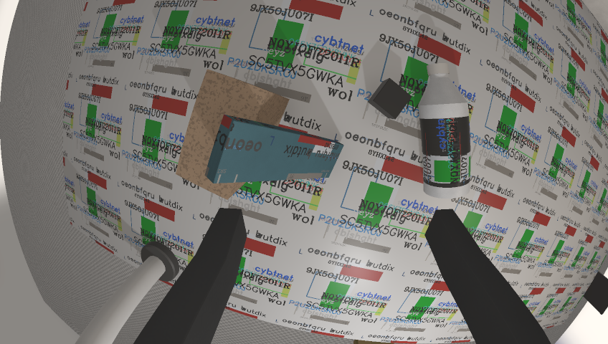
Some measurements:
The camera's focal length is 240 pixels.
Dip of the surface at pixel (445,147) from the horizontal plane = 30 degrees
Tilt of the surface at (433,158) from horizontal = 59 degrees
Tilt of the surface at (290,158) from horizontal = 59 degrees
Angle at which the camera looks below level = 75 degrees
